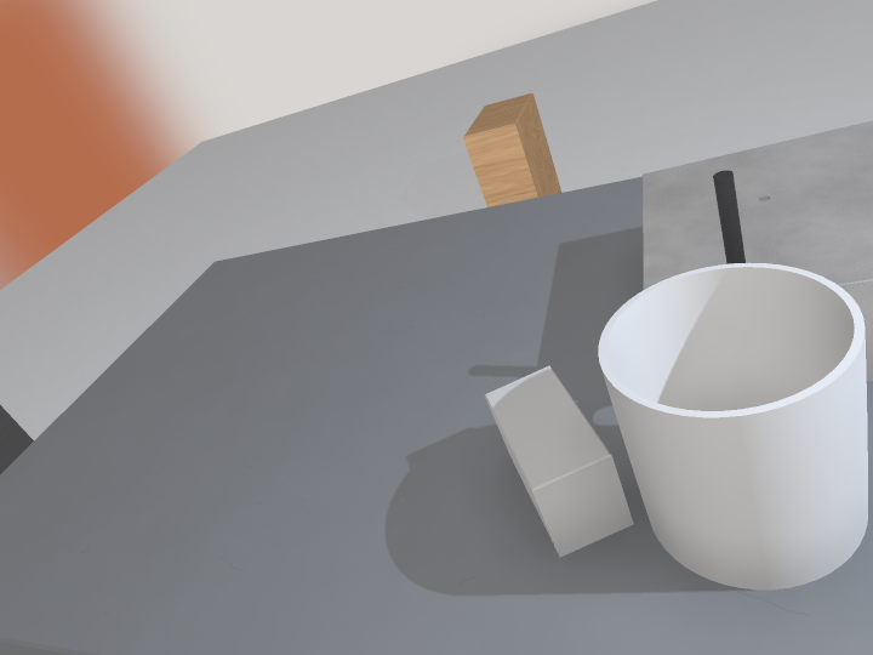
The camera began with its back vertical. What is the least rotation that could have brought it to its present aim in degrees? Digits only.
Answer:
31
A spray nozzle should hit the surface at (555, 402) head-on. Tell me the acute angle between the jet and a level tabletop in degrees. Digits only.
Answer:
90
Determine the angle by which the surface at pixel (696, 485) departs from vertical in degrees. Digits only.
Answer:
1
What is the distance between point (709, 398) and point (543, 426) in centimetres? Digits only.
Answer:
8.7
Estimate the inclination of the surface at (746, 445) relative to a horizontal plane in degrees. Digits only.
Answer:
90
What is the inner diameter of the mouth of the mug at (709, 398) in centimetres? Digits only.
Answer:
9.1
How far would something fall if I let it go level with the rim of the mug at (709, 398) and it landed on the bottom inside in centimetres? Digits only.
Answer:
9.5
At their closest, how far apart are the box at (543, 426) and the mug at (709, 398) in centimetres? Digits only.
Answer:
0.7
